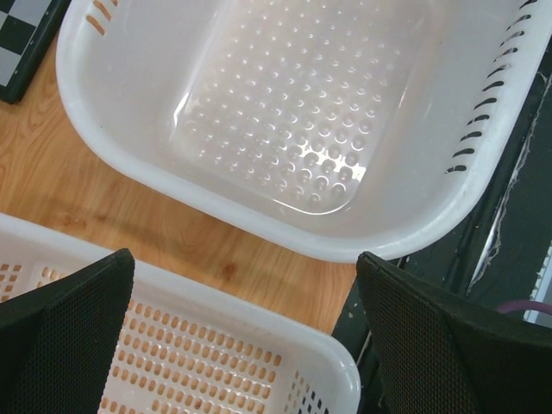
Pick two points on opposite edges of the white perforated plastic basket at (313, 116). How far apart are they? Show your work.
Real size ≈ 26.6 cm
Opposite edges: (78, 131), (510, 131)
Apparent size = 510 - 78 = 432 px
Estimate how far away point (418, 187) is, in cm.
25.1
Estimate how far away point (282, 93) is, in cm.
38.5
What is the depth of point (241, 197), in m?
0.38
